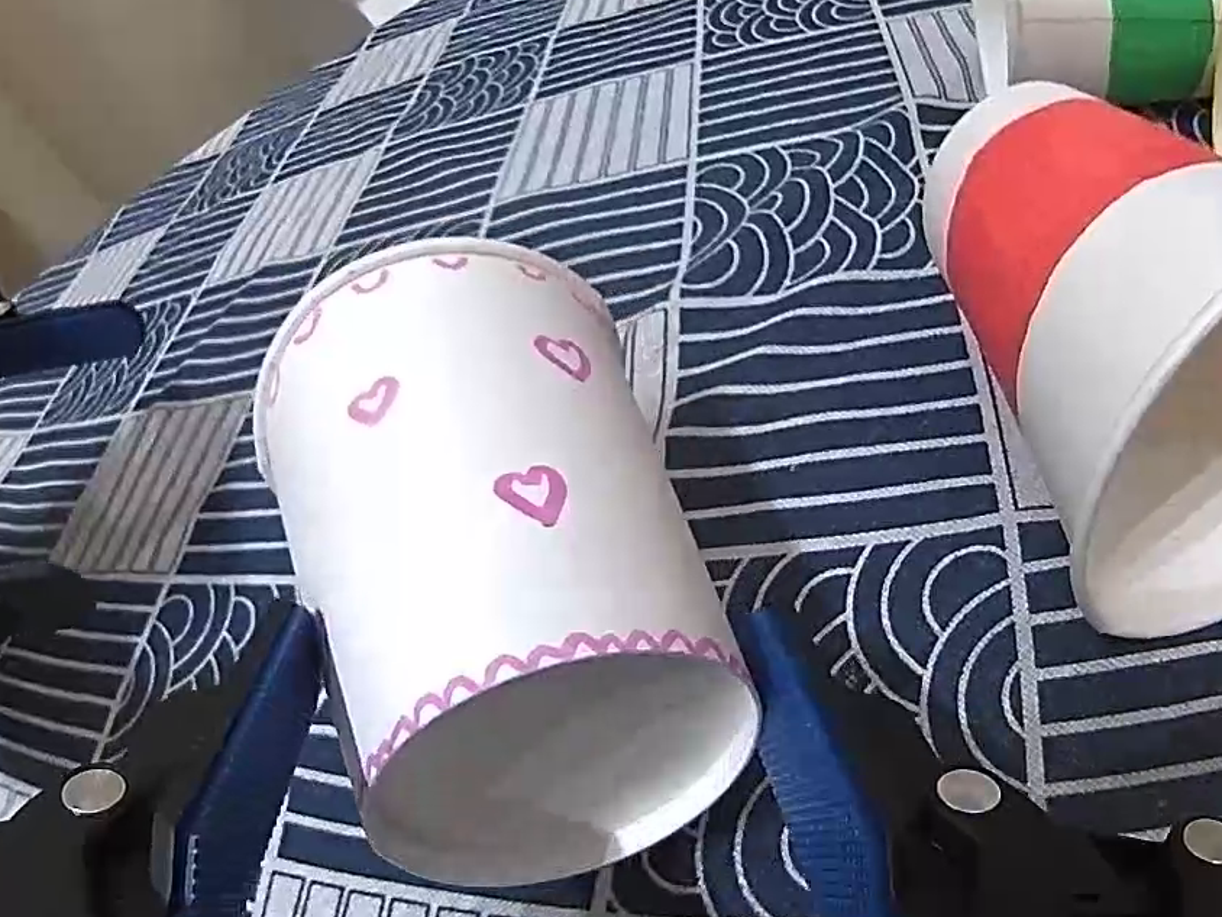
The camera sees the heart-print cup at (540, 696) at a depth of 9.5 centimetres.
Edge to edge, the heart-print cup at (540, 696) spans 4.9 centimetres.
